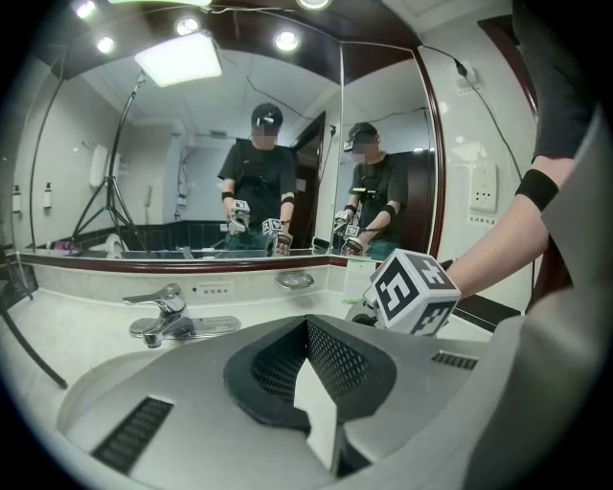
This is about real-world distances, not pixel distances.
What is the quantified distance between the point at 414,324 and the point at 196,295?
45.3 centimetres

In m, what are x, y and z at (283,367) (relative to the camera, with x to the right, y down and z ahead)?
(-0.013, 0.078, 0.073)

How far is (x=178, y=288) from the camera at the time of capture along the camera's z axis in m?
0.232

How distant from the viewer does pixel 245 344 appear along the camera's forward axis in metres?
0.066

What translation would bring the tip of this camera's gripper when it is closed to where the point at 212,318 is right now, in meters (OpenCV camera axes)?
(-0.237, 0.133, 0.189)

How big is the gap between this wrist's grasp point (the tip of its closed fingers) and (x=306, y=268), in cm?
34.6

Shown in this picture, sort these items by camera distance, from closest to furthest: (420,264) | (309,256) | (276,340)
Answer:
(276,340), (420,264), (309,256)

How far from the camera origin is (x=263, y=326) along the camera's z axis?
3.48 inches

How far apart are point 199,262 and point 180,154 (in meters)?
2.250

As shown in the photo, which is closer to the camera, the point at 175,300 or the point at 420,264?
the point at 420,264

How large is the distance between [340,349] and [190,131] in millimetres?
2534

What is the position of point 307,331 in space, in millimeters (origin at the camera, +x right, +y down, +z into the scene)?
(2, 67, 99)

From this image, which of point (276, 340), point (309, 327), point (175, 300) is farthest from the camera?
point (175, 300)

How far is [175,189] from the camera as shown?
157.1 centimetres

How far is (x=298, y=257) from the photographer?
0.443m

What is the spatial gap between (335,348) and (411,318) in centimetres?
8.4

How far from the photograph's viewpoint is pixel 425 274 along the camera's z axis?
11.2 centimetres

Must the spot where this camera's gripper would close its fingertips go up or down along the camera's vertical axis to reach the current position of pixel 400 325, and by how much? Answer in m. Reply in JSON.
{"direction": "down", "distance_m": 0.026}

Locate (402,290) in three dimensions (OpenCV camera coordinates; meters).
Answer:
(0.095, 0.046, 0.121)

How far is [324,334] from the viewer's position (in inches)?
3.24

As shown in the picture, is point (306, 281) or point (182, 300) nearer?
point (182, 300)

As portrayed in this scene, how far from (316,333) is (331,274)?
0.421m

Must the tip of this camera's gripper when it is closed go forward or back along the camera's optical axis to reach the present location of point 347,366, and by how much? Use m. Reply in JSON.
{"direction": "back", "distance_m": 0.048}

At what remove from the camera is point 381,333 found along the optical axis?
0.070 meters

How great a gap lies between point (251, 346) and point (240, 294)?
364 mm

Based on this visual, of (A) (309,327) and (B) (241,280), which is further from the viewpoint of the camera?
(B) (241,280)

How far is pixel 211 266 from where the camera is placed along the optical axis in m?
0.333
